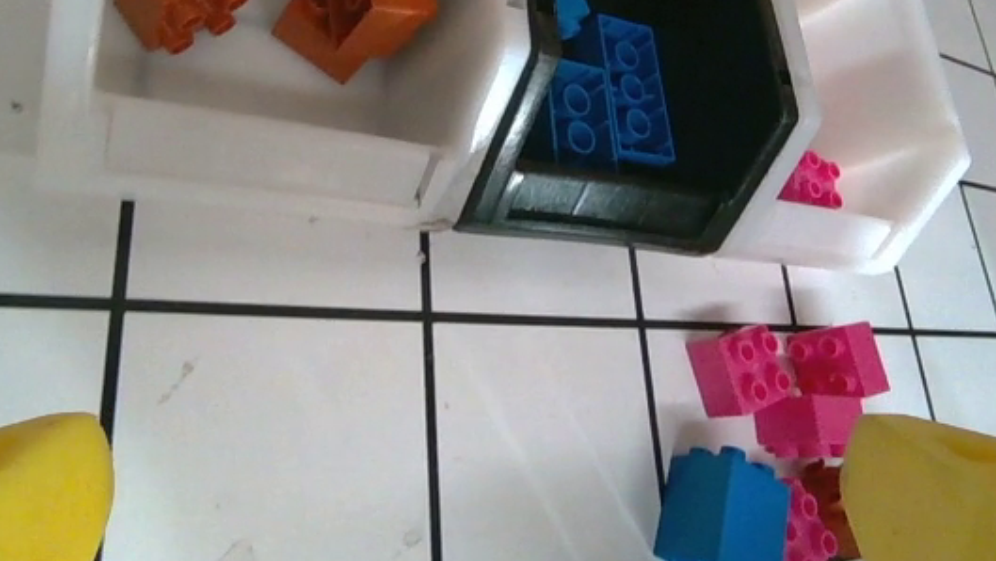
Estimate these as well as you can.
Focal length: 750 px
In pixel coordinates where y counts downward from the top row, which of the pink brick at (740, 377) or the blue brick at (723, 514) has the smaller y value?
The pink brick.
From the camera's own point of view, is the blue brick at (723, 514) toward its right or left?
Right.
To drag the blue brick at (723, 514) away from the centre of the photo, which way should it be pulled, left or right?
Right.
